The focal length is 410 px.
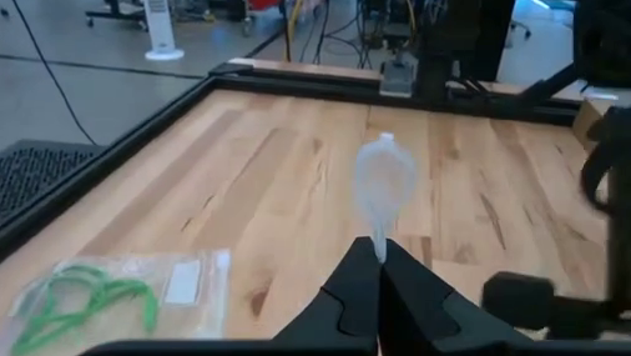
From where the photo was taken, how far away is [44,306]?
12.02 inches

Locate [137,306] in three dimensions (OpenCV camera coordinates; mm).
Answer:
(-133, 96, 307)

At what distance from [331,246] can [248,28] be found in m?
4.111

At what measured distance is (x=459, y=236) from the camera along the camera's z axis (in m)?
0.385

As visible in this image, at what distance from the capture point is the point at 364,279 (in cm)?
7.8

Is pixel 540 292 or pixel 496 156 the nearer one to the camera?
pixel 540 292

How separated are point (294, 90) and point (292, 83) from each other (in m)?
0.022

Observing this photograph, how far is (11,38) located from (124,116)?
2241 mm

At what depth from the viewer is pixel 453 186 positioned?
0.460 metres

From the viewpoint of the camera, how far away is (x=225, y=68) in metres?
0.743

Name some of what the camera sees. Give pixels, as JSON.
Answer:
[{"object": "flat clear bag", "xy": [190, 287]}, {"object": "clear plastic bag", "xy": [380, 185]}]

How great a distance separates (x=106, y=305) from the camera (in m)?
0.308

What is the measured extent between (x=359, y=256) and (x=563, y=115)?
645 mm

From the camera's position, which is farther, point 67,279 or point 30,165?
point 30,165

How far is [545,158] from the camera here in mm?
522

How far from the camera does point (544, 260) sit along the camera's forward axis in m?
0.357

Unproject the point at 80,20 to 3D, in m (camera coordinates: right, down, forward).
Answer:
(-2.449, -1.640, 4.375)

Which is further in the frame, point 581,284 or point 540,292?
point 581,284
